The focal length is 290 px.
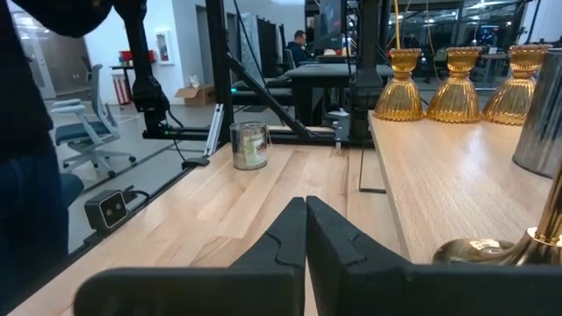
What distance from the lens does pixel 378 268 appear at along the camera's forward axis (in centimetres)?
5.8

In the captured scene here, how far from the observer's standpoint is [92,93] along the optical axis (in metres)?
2.668

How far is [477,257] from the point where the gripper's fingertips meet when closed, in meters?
0.096

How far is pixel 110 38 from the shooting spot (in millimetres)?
4880

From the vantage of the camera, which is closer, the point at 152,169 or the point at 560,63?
the point at 560,63

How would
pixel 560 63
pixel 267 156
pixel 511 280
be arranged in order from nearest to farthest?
pixel 511 280, pixel 560 63, pixel 267 156

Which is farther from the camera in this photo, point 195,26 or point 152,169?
point 195,26

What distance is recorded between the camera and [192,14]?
5527 millimetres

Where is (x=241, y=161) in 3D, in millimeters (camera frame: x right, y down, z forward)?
(-83, 6, 620)

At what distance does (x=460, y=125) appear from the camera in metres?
0.359

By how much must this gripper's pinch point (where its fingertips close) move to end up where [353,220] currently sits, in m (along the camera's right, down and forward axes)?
(0.101, 0.074, 0.320)

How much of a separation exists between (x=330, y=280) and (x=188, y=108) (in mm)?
5983

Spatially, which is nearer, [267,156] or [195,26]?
[267,156]

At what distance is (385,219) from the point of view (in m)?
0.429

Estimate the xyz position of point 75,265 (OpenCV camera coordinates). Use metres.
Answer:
(-0.258, 0.135, 0.358)

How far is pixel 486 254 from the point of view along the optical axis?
5.47 inches

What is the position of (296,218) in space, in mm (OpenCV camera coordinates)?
(5, 17, 84)

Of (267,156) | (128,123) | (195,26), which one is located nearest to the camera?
(267,156)

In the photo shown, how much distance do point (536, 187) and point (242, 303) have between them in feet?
0.826

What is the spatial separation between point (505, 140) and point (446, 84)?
11.5 centimetres

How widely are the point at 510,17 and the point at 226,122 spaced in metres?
5.917

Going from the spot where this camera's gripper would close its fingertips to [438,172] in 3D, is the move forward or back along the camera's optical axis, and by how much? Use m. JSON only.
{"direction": "forward", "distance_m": 0.123}

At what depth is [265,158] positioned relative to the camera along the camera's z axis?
639 millimetres

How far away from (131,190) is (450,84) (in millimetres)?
508

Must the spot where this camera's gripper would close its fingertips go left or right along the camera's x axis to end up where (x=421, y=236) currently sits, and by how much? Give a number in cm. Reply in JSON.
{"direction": "right", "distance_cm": 6.9}

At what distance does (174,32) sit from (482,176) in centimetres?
587.0

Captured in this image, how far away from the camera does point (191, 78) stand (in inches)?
223.20
